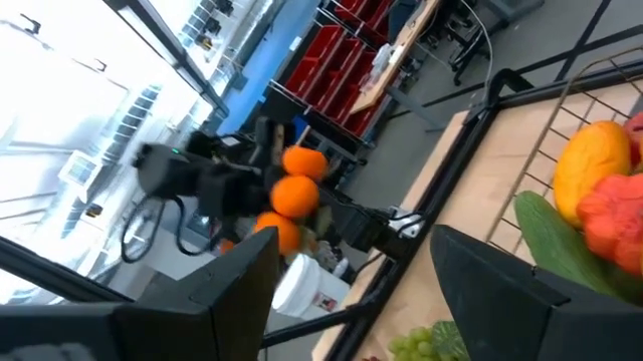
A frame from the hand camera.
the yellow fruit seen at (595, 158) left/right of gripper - Right
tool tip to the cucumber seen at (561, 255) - 25.9 centimeters
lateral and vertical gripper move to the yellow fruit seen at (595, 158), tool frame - 24.0 centimeters to the right, 2.8 centimeters down
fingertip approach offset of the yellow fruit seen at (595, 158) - 18.9 centimeters
